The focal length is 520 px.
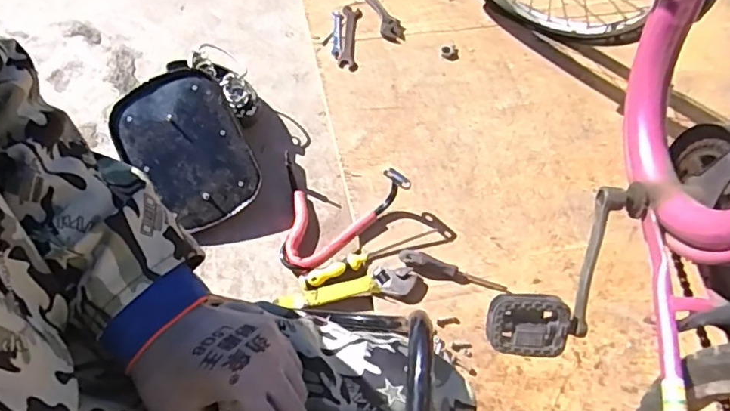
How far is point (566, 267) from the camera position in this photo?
0.913 m

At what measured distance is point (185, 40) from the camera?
1.070 meters

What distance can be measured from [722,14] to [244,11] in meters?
1.088

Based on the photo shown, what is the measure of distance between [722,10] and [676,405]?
109.8 cm

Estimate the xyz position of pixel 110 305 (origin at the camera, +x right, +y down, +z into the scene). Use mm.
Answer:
(-162, 64, 321)

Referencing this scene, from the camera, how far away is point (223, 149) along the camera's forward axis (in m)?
0.895

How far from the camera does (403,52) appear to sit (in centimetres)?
110.3

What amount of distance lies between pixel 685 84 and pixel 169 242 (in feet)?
3.792

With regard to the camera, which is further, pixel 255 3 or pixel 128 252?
pixel 255 3

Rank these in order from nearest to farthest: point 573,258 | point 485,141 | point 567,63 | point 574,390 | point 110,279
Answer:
point 110,279
point 574,390
point 573,258
point 485,141
point 567,63

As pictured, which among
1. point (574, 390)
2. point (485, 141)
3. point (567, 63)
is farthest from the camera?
point (567, 63)

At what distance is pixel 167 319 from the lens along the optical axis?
12.93 inches

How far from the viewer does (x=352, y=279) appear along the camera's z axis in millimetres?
859

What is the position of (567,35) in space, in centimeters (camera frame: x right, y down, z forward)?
(42.3, -35.8, 113.2)

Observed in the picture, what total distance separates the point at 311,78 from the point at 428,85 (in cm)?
23.6

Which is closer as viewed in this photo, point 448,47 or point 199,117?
point 199,117

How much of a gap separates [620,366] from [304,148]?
65.3 cm

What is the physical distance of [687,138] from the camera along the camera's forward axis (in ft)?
2.185

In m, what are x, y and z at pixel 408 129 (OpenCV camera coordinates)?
(0.083, -0.147, 1.022)

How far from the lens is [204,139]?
35.17 inches

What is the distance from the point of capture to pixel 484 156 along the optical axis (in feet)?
3.288

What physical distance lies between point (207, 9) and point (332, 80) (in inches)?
13.14

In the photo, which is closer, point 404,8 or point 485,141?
point 485,141
